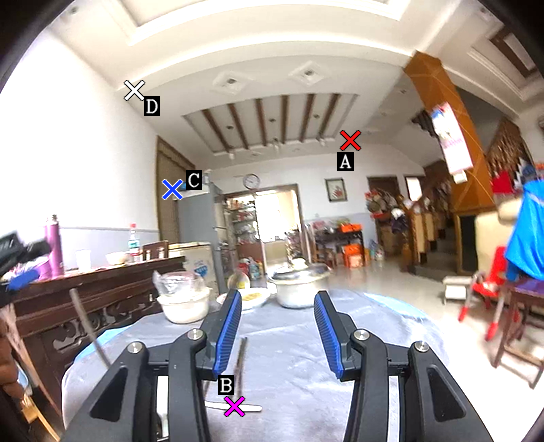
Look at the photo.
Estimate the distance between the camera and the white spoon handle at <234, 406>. roughly 0.23 meters
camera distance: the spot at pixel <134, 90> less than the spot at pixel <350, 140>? yes
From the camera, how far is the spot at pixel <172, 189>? roughly 3.07 meters
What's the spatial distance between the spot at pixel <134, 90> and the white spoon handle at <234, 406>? roughly 2.82 meters
